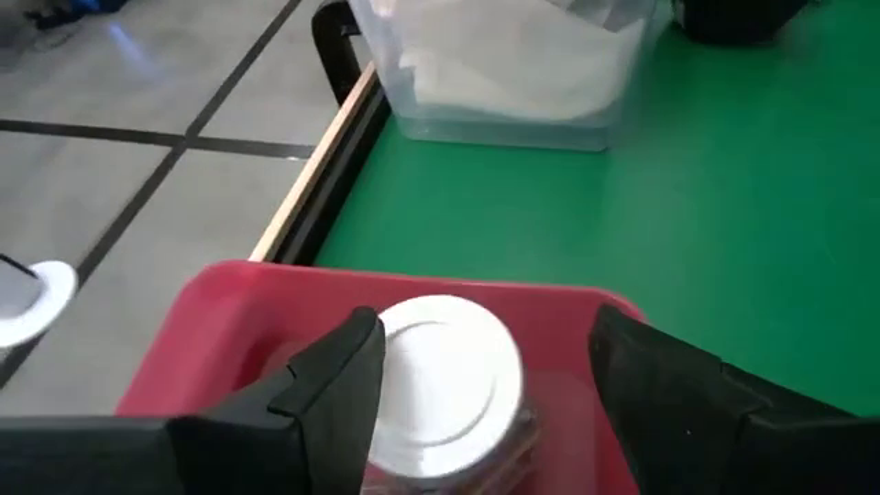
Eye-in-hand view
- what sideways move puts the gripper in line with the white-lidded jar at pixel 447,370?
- 0.9 cm to the left
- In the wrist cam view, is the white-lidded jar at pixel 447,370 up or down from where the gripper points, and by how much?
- 0.5 cm down
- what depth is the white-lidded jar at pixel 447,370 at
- 10.1 cm
